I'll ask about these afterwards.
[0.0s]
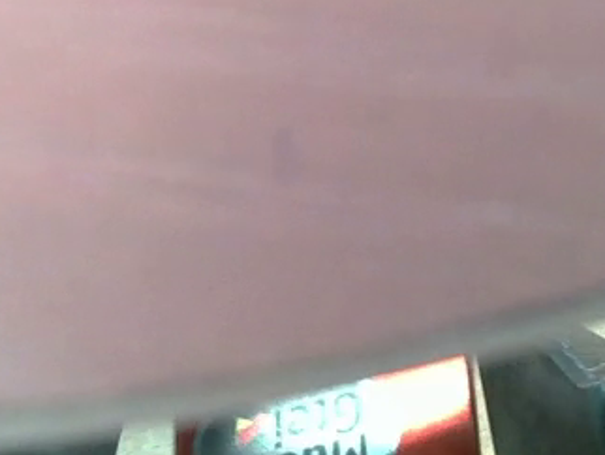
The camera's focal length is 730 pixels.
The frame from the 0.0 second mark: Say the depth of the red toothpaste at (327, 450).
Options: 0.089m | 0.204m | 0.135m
0.135m
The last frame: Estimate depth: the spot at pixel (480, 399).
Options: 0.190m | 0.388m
0.190m
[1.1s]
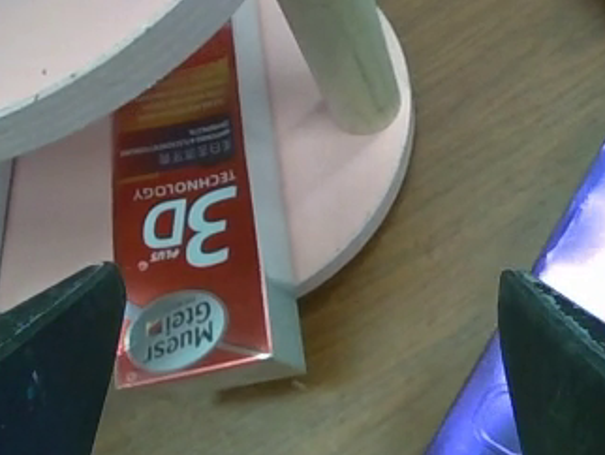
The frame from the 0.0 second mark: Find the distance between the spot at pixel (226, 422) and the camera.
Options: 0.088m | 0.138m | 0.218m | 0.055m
0.138m
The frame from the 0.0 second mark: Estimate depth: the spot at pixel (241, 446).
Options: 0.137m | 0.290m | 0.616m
0.137m
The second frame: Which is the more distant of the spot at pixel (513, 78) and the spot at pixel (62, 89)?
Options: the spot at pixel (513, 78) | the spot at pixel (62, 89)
the spot at pixel (513, 78)
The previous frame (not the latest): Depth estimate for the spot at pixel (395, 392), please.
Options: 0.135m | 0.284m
0.135m
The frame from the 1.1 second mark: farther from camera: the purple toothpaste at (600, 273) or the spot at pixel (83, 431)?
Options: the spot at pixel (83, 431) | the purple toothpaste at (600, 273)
the purple toothpaste at (600, 273)
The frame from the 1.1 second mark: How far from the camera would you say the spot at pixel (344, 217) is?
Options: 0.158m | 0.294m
0.294m
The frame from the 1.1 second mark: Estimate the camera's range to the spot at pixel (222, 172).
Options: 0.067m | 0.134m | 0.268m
0.268m
